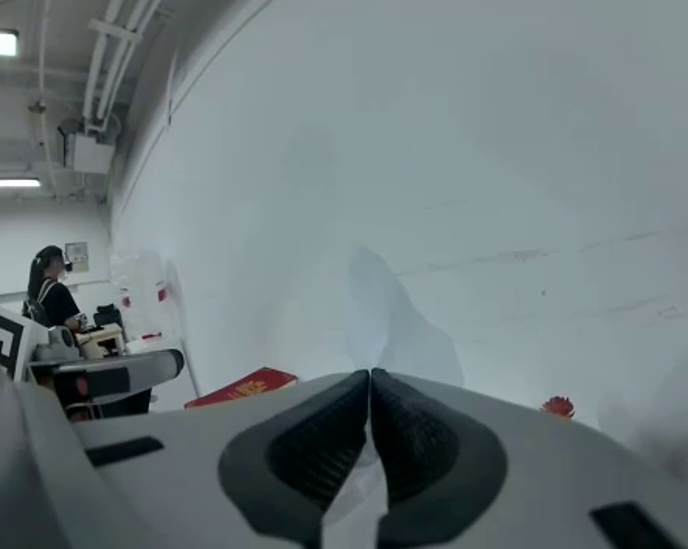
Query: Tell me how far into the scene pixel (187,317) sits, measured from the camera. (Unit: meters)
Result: Roughly 1.085 meters.
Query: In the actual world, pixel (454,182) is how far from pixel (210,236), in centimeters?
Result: Roughly 84.9 centimeters.
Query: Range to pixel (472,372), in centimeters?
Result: Roughly 37.2 centimeters.
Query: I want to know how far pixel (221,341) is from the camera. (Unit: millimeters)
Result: Roughly 884 millimeters.
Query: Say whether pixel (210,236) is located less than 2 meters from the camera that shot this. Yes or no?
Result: Yes.
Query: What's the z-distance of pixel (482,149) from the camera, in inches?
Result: Roughly 12.3 inches.
